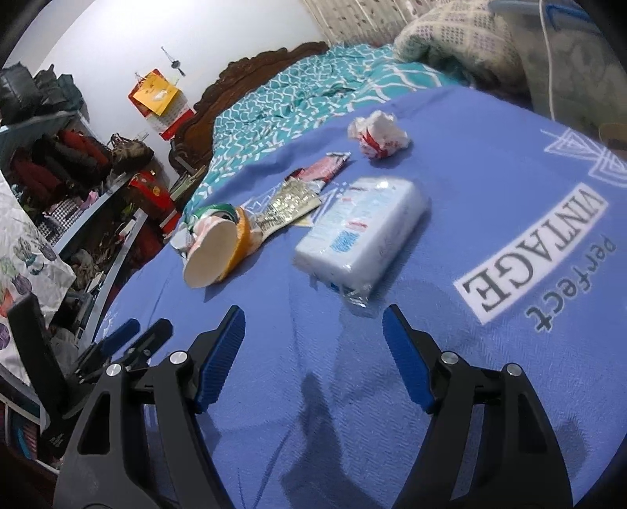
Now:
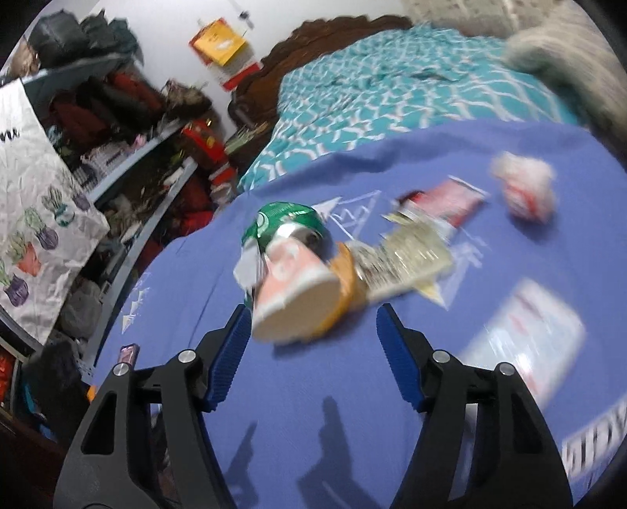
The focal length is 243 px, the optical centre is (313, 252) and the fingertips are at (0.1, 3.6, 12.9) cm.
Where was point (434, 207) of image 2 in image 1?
[311, 176]
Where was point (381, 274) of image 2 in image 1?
[270, 223]
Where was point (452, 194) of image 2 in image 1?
[327, 164]
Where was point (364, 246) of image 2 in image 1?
[261, 213]
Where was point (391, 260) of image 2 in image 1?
[276, 212]
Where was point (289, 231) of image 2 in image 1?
[208, 214]
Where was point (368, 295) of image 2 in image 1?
[263, 238]
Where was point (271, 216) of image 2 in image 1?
[200, 214]
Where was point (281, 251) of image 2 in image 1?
[202, 225]
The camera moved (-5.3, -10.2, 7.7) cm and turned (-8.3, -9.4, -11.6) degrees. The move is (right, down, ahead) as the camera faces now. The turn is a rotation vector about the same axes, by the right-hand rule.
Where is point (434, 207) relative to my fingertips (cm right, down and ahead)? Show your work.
Match in image 1: (311, 176)
Lens distortion: noticeable, but triangulation still works here
With the camera's turn undone = (311, 176) rotated by (8.3, 9.4, 11.6) degrees = (372, 139)
Shift in y = 139 - 207 = -68 px
Pixels from centre = 139 - 252 = -113 px
Depth = (focal length · move down - pixels from centre · move ahead) / shift = (243 · (-10.2) - (-113) · 7.7) / (-68) = (-2478.6 - (-870.1)) / (-68) = -1608.5 / (-68) = 23.7 cm
Right of the camera ≈ 13.2 cm
Down from the camera ≈ -4.9 cm
Offset = (right, down, depth) - fingertips = (13.2, -4.9, 23.7) - (0.1, 3.6, 12.9) = (13.1, -8.5, 10.8) cm
Would the fingertips close on that exact spot? no
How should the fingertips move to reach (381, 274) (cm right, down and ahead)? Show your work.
Match in image 1: (270, 223)
Lens distortion: small
With the camera's turn undone = (270, 223) rotated by (8.3, 9.4, 11.6) degrees = (320, 183)
Shift in y = 183 - 274 = -91 px
Pixels from centre = 183 - 252 = -69 px
Depth = (focal length · move down - pixels from centre · move ahead) / shift = (243 · (-10.2) - (-69) · 7.7) / (-91) = (-2478.6 - (-531.3)) / (-91) = -1947.3 / (-91) = 21.4 cm
Right of the camera = (x - centre x) · depth / focal length = (381 - 313) · 21.4 / 243 = 6.0 cm
Down from the camera = (y - centre y) · depth / focal length = (274 - 252) · 21.4 / 243 = 1.9 cm
Offset = (right, down, depth) - fingertips = (6.0, 1.9, 21.4) - (0.1, 3.6, 12.9) = (5.9, -1.7, 8.5) cm
Would the fingertips close on that exact spot? no
